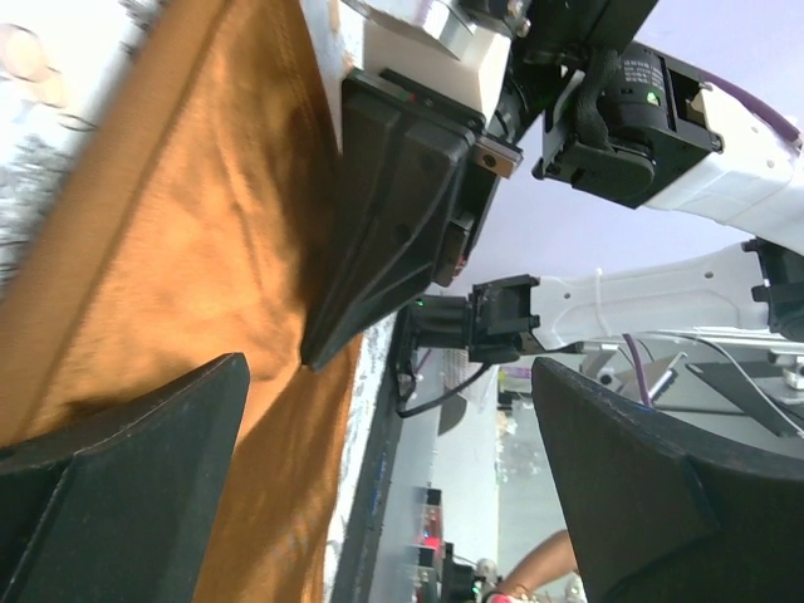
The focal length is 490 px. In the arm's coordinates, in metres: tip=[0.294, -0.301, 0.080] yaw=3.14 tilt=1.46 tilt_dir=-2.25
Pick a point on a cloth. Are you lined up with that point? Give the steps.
Cloth: pixel (177, 256)
Spot straight below the gripper: (215, 360)
Gap right in the image ~ -0.022 m
Gap up in the image ~ 0.031 m
Image right, in the arm's axes = (cos(yaw), sin(yaw)) = (cos(3.14), sin(3.14)) = (-1.000, 0.002)
Image up, in the arm's axes = (-sin(yaw), cos(yaw)) = (-0.002, -1.000)
Move = gap right * image right + gap up * image up = -0.022 * (-1.000, 0.002) + 0.031 * (-0.002, -1.000) = (0.022, -0.031) m
New position = tip + move = (0.294, -0.301) + (0.022, -0.031) = (0.316, -0.332) m
Distance to move = sqrt(0.022**2 + (-0.031)**2) = 0.038 m
Lined up (within 0.02 m)? 0.038 >= 0.02, so no
